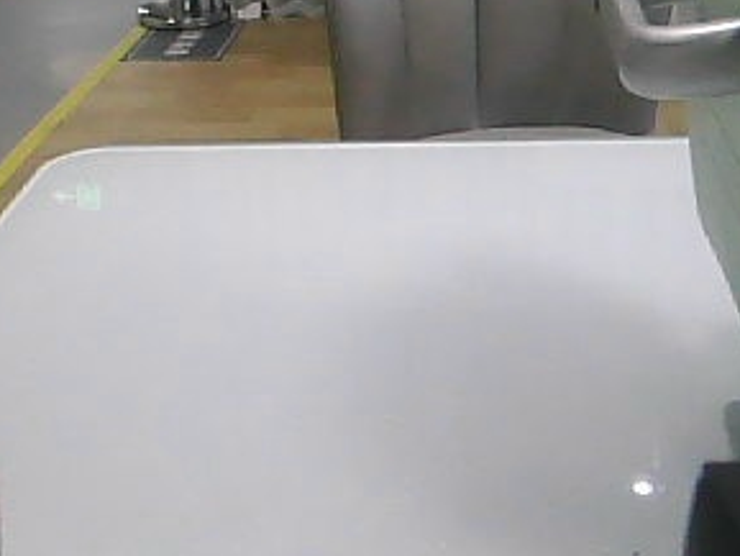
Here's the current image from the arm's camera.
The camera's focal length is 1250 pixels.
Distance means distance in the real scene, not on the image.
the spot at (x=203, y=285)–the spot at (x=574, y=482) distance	278 millimetres
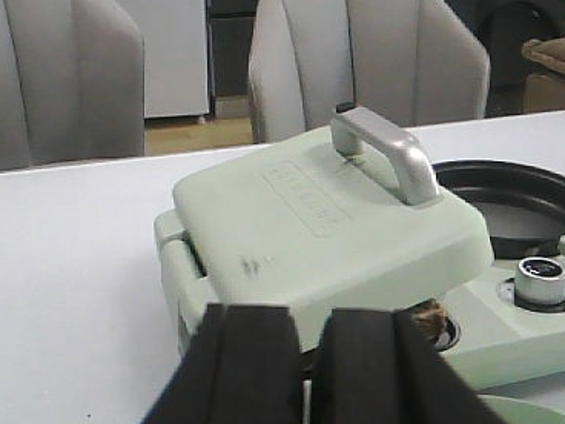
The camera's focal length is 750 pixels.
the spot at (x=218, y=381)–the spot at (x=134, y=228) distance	677 millimetres
